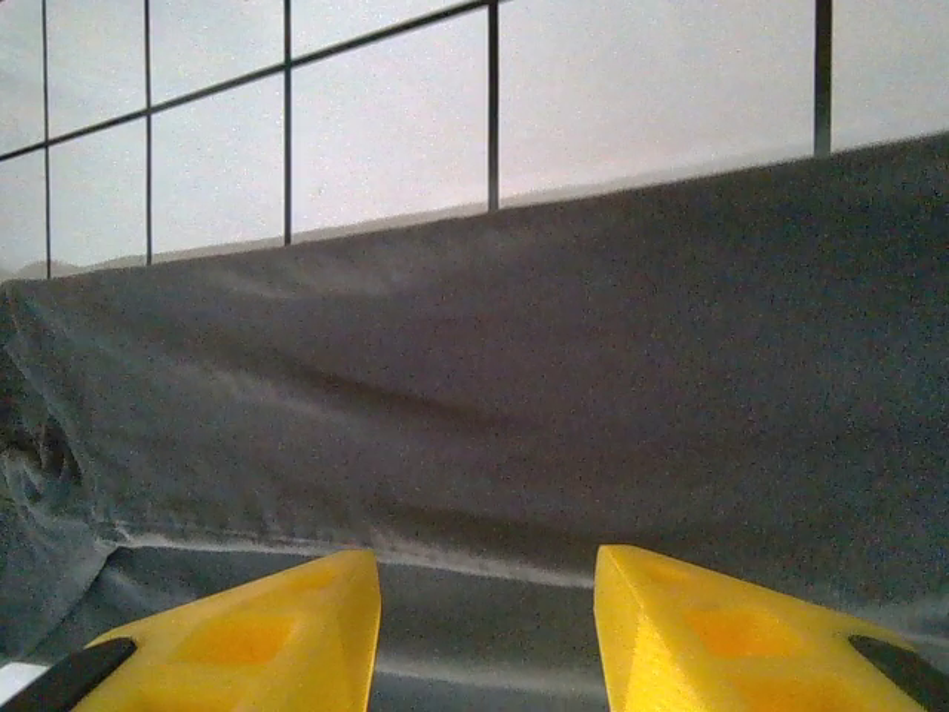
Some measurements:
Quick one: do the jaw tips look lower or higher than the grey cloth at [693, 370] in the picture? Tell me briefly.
The jaw tips are lower in the picture.

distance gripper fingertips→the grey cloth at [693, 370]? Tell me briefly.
It measures 4.2 in.

